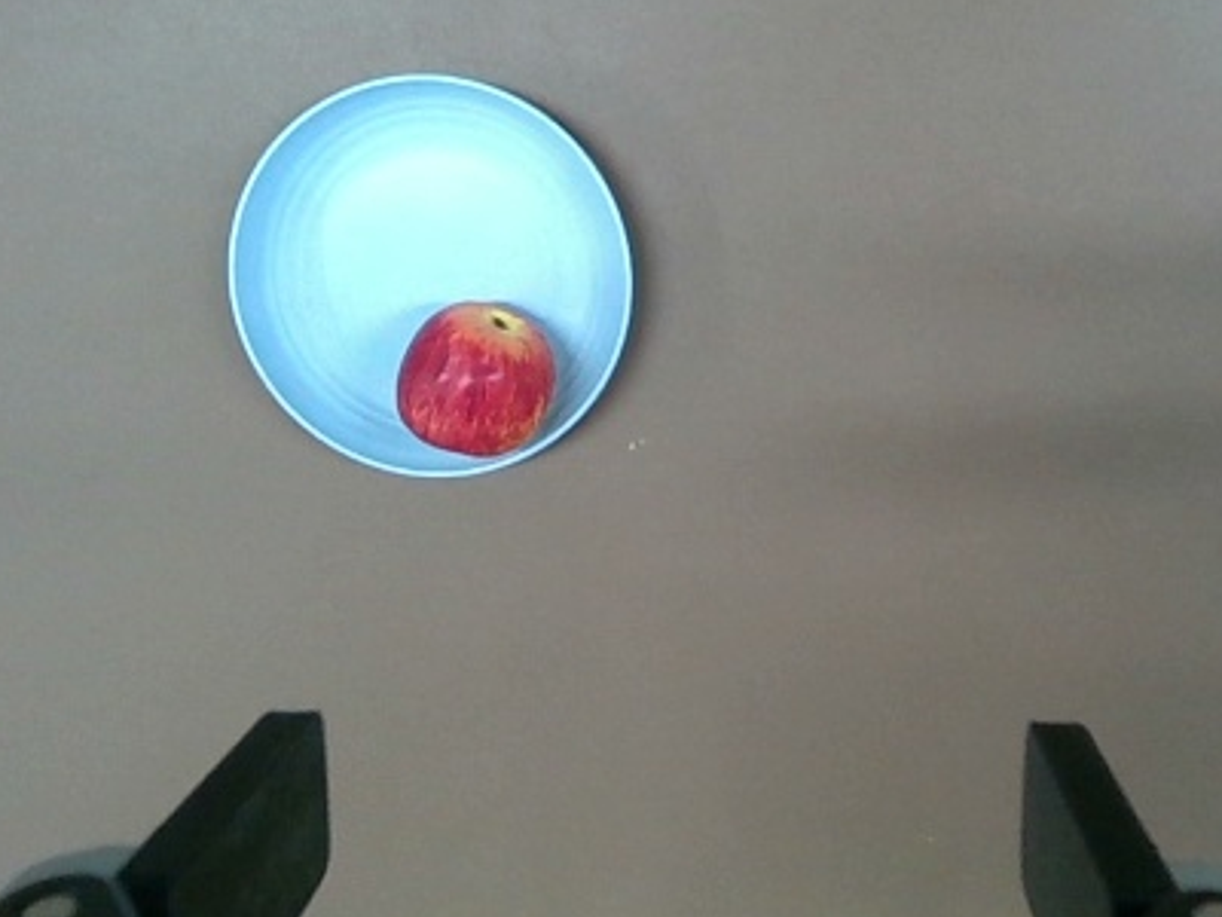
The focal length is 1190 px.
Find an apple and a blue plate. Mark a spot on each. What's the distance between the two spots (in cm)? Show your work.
Apple: at (475, 383), depth ≈ 54.7 cm
Blue plate: at (413, 194), depth ≈ 59.0 cm
Offset across the image ≈ 10.1 cm
Depth offset = 59.0 - 54.7 = 4.3 cm
Distance = √(offset across the image² + depth offset²) = √(10.1² + 4.3²) = 11.0 cm
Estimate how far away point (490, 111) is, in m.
0.57
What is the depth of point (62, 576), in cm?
63.1
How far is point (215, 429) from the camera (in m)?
0.62
